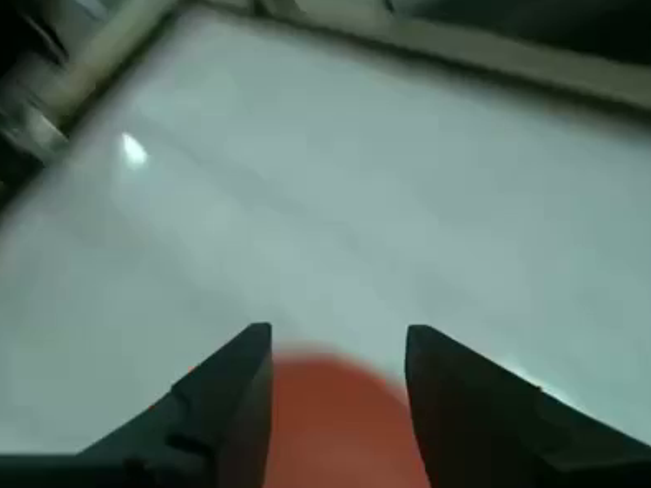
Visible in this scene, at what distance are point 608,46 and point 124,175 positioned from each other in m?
0.478

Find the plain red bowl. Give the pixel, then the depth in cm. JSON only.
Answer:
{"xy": [332, 450], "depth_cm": 27.1}

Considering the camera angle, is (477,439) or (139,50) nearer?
(477,439)

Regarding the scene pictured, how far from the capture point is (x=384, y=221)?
1.419 ft

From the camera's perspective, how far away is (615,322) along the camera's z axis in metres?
0.332

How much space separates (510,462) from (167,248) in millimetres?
474

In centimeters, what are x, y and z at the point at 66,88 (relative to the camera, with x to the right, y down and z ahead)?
(-35.4, -21.3, 70.8)

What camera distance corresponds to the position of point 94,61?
2.363 ft

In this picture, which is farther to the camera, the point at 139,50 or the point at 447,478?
the point at 139,50

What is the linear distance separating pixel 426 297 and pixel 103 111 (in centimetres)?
50.5

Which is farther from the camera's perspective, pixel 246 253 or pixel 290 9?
pixel 290 9

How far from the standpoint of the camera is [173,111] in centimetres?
61.8

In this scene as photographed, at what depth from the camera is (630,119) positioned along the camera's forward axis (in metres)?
0.397

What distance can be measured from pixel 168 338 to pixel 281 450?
0.679ft

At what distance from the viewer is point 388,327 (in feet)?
1.260

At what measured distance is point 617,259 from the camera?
35.1 centimetres

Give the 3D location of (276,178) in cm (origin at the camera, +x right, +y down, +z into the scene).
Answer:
(-4.7, -6.1, 50.2)

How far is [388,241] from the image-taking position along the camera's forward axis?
421 mm
